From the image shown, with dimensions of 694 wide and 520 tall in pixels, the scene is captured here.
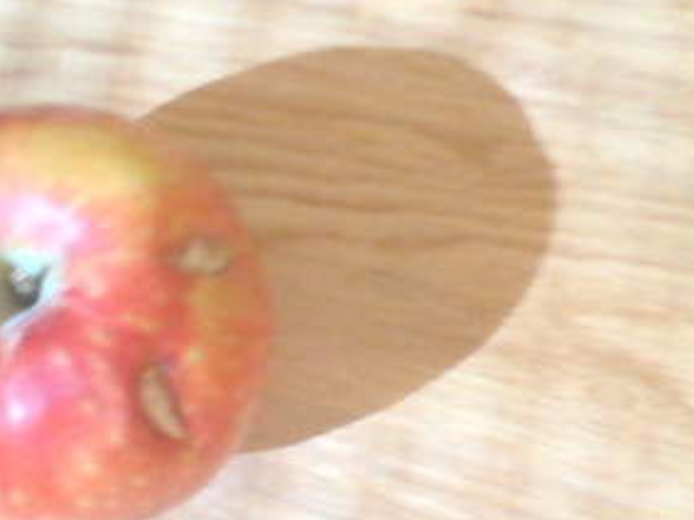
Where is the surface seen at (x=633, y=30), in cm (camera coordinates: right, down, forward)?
(5.3, -4.3, 28.2)

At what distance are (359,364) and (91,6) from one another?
0.082 metres

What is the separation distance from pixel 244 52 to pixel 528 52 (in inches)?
2.07

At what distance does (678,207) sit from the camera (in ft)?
0.916

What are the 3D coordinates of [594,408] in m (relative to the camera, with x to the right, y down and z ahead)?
(0.044, 0.027, 0.274)

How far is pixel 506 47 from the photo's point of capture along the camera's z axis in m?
0.278

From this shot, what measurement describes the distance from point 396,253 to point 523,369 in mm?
31

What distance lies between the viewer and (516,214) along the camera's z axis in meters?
0.276

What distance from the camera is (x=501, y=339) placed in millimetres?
273

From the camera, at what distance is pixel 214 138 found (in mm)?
271

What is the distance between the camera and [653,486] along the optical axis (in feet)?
0.896

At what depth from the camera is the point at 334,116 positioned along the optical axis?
27.4 cm

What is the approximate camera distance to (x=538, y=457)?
271 mm

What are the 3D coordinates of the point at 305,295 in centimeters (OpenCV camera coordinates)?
(-0.8, 0.6, 27.0)

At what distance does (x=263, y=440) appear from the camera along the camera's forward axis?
0.875 ft

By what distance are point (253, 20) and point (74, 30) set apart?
33mm

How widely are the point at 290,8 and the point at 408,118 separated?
0.098 ft
